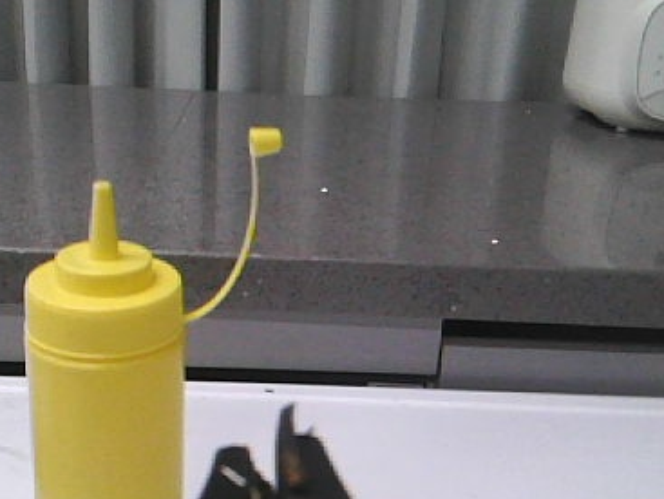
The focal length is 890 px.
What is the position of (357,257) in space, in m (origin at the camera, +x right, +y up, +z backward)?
(0.017, -0.005, -0.592)

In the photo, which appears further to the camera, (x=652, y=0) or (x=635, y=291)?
(x=652, y=0)

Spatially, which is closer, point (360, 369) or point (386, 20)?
point (360, 369)

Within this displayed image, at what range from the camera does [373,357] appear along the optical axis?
62.1 cm

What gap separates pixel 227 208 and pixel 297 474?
58.1 centimetres

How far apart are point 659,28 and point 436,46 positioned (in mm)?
317

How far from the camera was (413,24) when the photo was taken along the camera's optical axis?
114.5 centimetres

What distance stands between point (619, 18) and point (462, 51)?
27.2 cm

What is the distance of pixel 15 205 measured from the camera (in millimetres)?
650

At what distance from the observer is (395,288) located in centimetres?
59.0

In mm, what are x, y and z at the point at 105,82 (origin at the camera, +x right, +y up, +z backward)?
(-296, 220, -1154)

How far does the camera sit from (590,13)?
1.008 metres

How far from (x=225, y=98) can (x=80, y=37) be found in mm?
227

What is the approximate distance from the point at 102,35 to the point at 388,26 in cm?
36.9

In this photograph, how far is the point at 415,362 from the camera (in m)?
0.624

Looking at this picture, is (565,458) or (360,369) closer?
(565,458)

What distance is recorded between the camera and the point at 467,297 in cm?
59.3

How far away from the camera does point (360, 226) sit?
65.6 cm

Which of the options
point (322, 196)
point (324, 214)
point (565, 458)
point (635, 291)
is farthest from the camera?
point (322, 196)

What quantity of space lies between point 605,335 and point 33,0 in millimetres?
824

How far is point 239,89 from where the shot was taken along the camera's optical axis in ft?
3.839

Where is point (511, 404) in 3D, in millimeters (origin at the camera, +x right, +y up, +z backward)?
(119, -104, -609)

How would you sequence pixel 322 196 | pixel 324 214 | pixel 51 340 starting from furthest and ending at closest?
pixel 322 196
pixel 324 214
pixel 51 340
